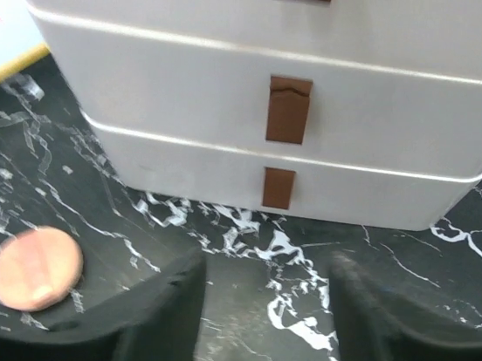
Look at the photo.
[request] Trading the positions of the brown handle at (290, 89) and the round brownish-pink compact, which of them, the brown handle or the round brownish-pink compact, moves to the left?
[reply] the brown handle
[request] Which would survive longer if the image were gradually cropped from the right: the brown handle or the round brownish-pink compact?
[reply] the round brownish-pink compact
